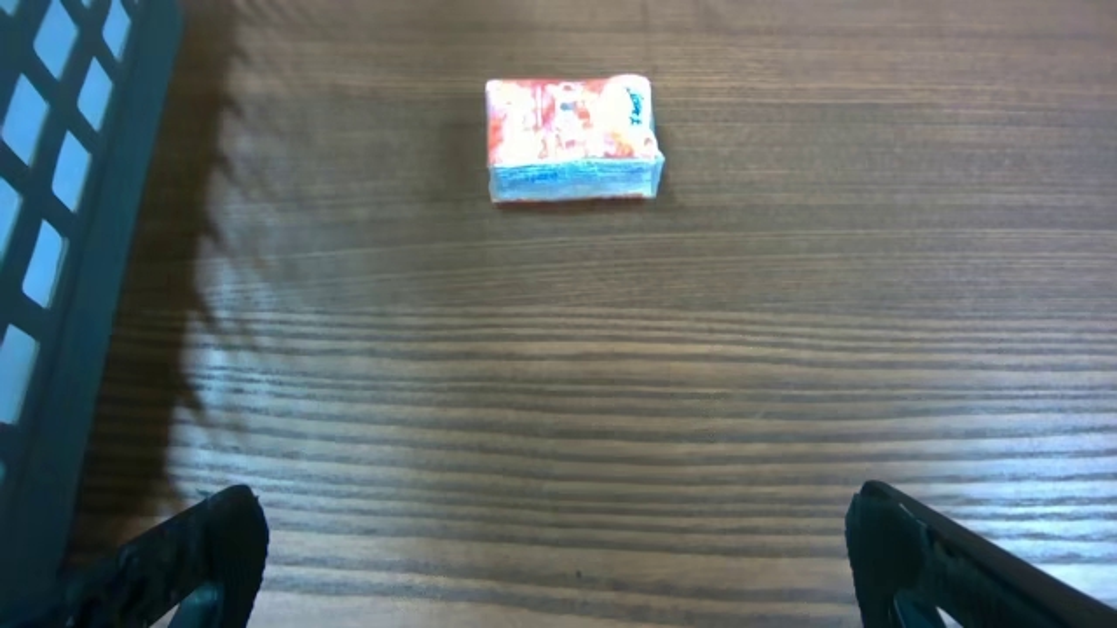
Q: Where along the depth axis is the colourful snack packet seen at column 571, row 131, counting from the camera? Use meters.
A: Its depth is about 0.238 meters.
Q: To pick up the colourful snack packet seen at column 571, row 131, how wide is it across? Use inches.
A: Somewhere near 1.9 inches.
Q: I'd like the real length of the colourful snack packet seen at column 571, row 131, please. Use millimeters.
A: Estimated 69 millimeters.
